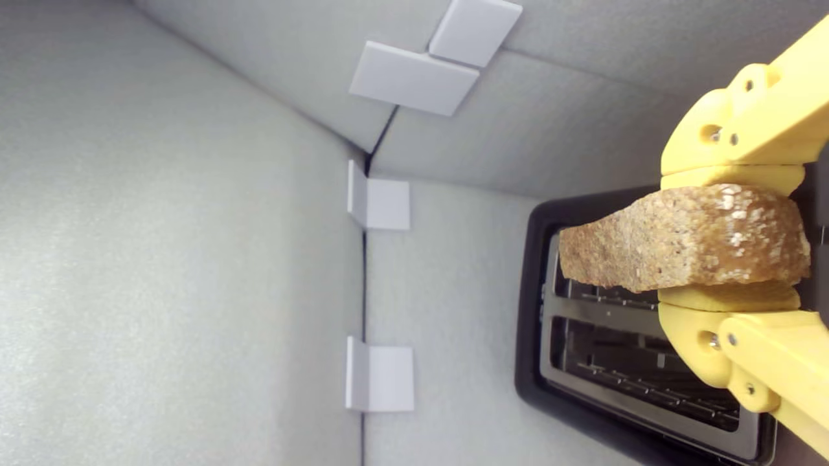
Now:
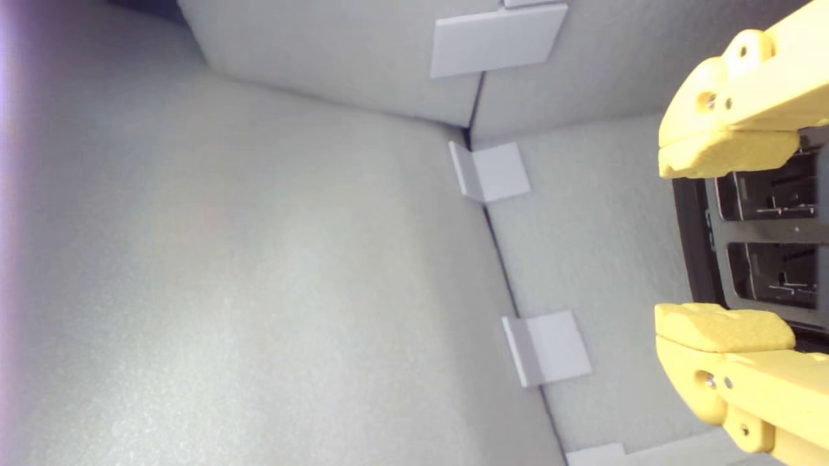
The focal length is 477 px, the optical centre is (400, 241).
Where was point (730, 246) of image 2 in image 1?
[555, 319]
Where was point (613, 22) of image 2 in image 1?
[513, 105]
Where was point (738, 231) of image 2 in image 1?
[563, 307]
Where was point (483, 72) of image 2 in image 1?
[396, 106]
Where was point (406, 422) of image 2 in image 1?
[217, 405]
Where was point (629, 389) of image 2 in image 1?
[442, 431]
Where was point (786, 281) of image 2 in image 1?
[592, 362]
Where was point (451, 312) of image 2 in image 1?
[300, 313]
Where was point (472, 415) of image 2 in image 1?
[289, 416]
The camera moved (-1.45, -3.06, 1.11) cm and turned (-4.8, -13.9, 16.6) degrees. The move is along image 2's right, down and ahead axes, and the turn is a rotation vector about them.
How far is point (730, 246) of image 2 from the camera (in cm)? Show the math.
Same point in image 1: (555, 319)
Lens distortion: small
Without the rotation = (555, 319) rotated by (4.8, 13.9, -16.6) degrees = (706, 215)
Shift in y = 215 - 246 = -31 px
Pixels from centre = 215 - 241 = -26 px
Depth = (focal length × move down - pixels from centre × move ahead) / shift = (477 × (-3.06) - (-26) × 1.11) / (-31) = (-1459.62 - (-28.86)) / (-31) = -1430.76 / (-31) = 46.2 cm
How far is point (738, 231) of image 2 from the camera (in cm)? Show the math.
Same point in image 1: (563, 307)
Lens distortion: small
Without the rotation = (563, 307) rotated by (4.8, 13.9, -16.6) degrees = (713, 199)
Shift in y = 199 - 231 = -32 px
Pixels from centre = 199 - 241 = -42 px
Depth = (focal length × move down - pixels from centre × move ahead) / shift = (477 × (-3.06) - (-42) × 1.11) / (-32) = (-1459.62 - (-46.62)) / (-32) = -1413 / (-32) = 44.2 cm
